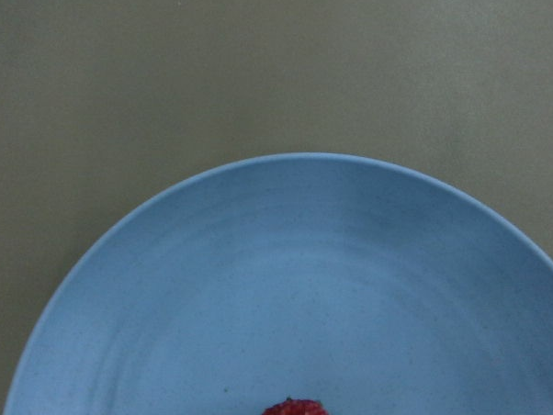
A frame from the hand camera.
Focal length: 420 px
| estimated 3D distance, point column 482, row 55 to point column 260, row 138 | 113 millimetres |
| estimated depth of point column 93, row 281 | 160 millimetres |
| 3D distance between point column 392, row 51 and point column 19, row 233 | 199 millimetres |
